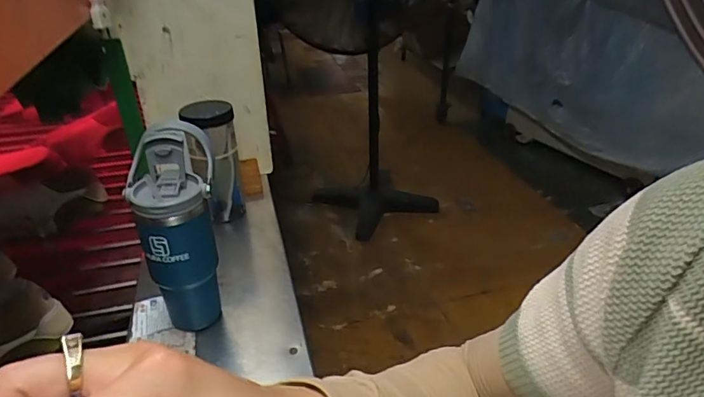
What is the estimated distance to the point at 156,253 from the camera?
1.963 ft

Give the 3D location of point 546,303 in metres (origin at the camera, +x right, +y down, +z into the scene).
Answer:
(0.120, 0.064, 0.300)

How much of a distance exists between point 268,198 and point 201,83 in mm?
269

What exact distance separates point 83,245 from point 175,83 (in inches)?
14.81

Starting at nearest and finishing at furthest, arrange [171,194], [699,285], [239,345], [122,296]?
[699,285] → [171,194] → [239,345] → [122,296]

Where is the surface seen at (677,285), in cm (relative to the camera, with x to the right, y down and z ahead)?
(14.0, 3.8, 21.0)

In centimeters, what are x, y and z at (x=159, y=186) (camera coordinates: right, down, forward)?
(-23.7, -1.4, 60.1)

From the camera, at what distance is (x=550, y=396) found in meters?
0.29

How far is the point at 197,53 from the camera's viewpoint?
0.93 m

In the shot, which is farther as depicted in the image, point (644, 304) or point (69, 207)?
point (69, 207)

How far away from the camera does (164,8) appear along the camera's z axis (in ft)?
2.88

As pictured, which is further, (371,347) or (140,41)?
(371,347)

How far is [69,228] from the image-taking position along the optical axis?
980 mm

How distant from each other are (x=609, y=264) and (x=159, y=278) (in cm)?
54.2

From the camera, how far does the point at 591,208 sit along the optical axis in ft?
8.09

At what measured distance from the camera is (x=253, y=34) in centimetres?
88.1

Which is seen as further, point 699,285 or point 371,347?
point 371,347

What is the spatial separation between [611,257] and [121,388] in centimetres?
22.7

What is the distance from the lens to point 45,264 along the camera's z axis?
35.07 inches

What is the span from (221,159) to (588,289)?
716 mm

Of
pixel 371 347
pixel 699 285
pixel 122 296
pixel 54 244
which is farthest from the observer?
pixel 371 347

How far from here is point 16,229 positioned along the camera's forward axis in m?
0.97

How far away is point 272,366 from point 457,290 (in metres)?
1.37
